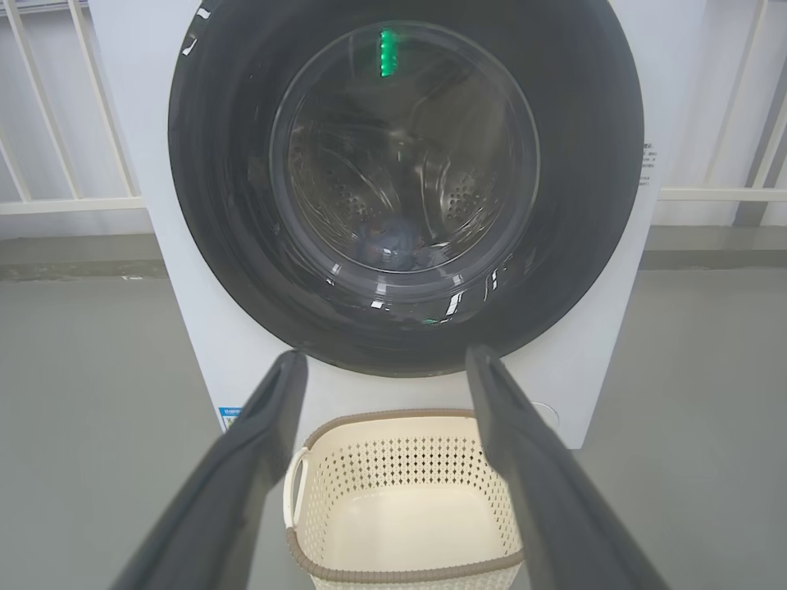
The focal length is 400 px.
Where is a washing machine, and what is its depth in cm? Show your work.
Position in the image: (400, 152)
Edge pixels: (153, 224), (648, 224)
Size in the image = 648 - 153 = 495 px
Actual size ~ 54.9 cm
Distance from the camera = focal length * actual size / size in the image = 400 * 54.9 / 495 = 44.4 cm
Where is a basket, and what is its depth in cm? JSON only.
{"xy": [400, 517], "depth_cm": 54.4}
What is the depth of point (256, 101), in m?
0.379
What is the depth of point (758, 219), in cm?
134.4
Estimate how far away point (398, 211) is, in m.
0.481
